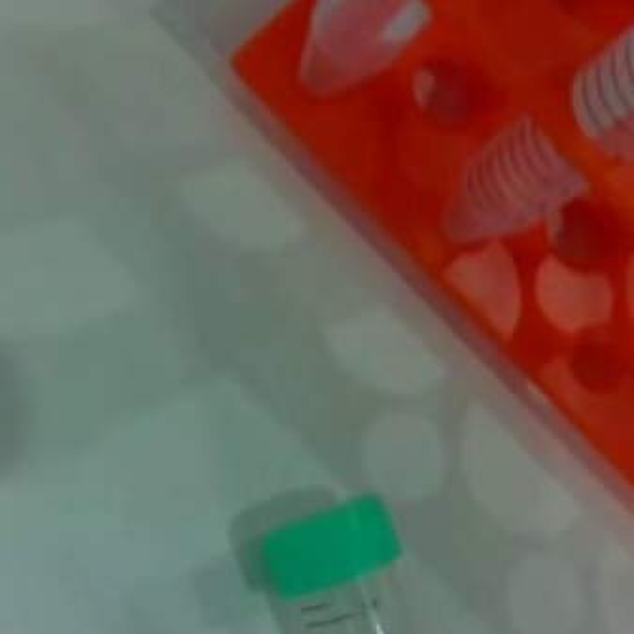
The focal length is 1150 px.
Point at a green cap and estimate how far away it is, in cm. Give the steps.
Position in the image: (328, 549)
Edges: (267, 572), (393, 526)
Size in pixels = sqrt((393 - 267)^2 + (572 - 526)^2) = 134 px
Real size ≈ 2.2 cm
Distance from the camera = focal length * real size / size in pixels = 1150 * 2.2 / 134 = 18.9 cm
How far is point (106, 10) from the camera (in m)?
0.204
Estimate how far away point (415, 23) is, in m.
0.177
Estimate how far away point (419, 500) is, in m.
0.207
